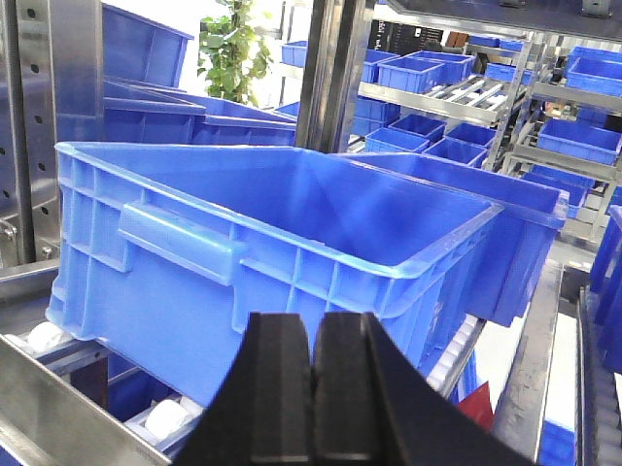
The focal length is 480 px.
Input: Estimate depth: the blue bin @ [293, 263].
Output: 31.0 cm
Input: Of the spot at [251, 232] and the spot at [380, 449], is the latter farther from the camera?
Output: no
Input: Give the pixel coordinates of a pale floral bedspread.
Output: pale floral bedspread not found
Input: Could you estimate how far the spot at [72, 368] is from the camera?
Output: 45.0 cm
